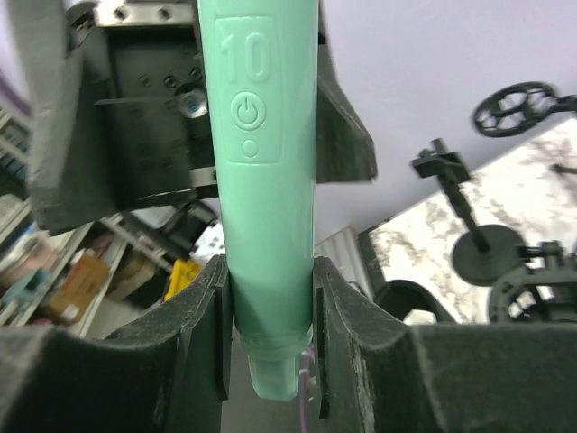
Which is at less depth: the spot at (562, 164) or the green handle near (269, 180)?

the green handle near (269, 180)

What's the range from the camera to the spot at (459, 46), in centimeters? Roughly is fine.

59 cm

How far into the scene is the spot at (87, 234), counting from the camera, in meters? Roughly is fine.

2.62 m

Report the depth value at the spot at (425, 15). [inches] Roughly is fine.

22 in

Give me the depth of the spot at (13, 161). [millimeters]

2284 mm

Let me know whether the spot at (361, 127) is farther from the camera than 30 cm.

nope

